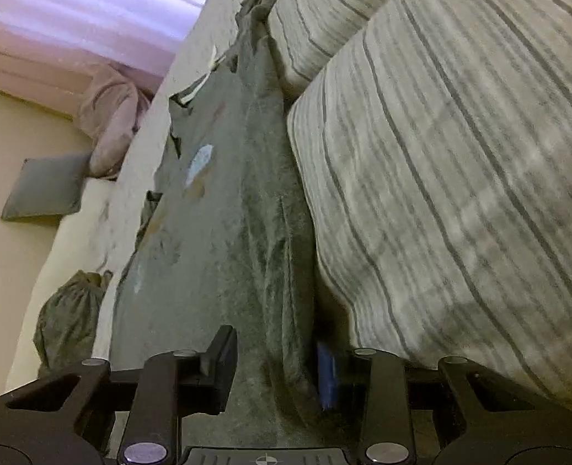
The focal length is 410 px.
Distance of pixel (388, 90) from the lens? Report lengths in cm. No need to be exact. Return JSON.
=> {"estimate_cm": 13}
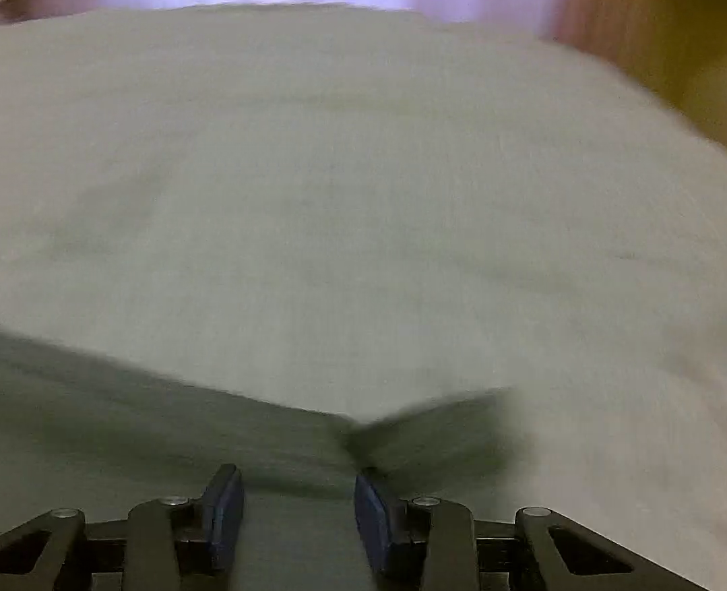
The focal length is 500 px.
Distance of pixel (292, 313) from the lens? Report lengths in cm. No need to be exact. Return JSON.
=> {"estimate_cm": 20}
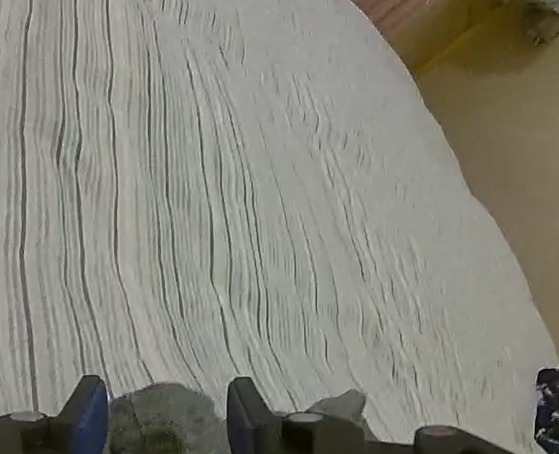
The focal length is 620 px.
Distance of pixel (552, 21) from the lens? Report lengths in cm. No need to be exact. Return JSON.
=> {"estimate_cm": 196}
